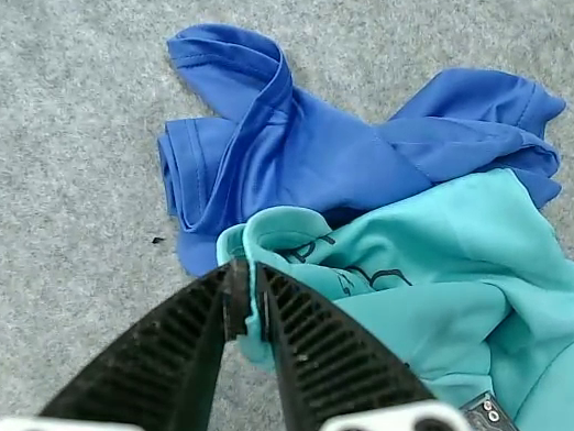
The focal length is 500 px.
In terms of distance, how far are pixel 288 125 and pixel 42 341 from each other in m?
0.188

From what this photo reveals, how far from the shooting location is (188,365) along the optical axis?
0.094 metres

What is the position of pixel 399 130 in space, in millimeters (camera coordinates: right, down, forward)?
(60, -46, 268)

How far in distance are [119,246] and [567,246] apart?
275mm

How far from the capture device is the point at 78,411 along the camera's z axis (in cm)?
8.1

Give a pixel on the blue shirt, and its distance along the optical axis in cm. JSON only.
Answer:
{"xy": [295, 150], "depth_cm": 27.2}

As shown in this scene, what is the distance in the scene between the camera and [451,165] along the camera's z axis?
10.07 inches

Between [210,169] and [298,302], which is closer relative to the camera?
[298,302]

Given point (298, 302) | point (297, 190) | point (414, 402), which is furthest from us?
point (297, 190)

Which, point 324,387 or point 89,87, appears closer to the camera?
point 324,387

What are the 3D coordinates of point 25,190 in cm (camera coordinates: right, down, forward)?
(-15.2, -1.4, 28.8)

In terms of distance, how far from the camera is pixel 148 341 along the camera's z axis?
9.8cm

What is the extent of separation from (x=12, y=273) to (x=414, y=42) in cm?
27.7

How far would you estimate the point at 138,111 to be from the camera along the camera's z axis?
0.292 meters

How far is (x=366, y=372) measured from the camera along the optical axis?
0.092m

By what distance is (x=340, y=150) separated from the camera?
0.855 feet

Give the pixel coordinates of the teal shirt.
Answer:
(449, 277)

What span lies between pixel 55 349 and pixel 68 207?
0.082 metres

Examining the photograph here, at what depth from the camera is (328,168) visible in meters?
0.259
